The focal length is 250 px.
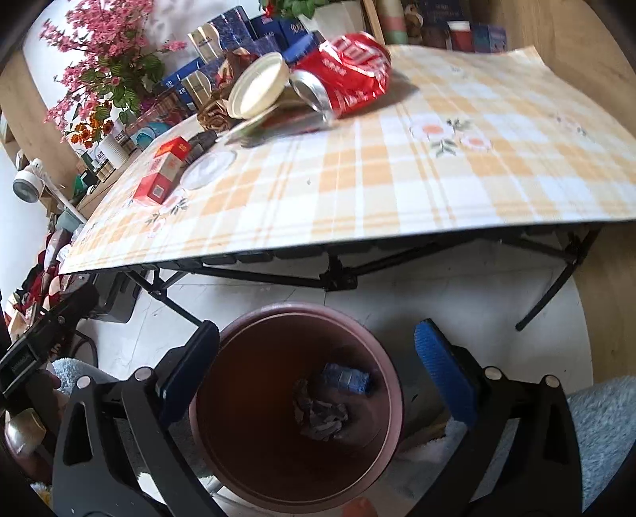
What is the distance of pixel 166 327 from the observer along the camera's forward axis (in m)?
0.78

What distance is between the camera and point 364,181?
0.494ft

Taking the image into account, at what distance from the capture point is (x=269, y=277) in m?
0.33

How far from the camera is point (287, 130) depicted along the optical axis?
221mm

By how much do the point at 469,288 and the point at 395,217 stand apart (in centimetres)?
56.8

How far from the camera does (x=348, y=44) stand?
182mm

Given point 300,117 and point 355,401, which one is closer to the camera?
point 300,117

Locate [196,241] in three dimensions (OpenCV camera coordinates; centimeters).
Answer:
(-9.2, -1.0, 16.9)

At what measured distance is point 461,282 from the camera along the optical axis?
1.875 ft

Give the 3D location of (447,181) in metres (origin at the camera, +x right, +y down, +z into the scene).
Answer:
(0.079, -0.045, 0.130)

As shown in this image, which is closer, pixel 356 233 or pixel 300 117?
pixel 356 233

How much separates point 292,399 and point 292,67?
51.9 cm

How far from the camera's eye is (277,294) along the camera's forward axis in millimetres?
728

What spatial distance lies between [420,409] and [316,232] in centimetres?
51.8

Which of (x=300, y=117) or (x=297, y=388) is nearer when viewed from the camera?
(x=300, y=117)

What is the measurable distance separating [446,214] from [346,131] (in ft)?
0.42

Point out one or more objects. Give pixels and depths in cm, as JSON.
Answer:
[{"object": "brown bin", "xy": [392, 382], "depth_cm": 20.7}]

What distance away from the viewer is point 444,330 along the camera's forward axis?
0.52m
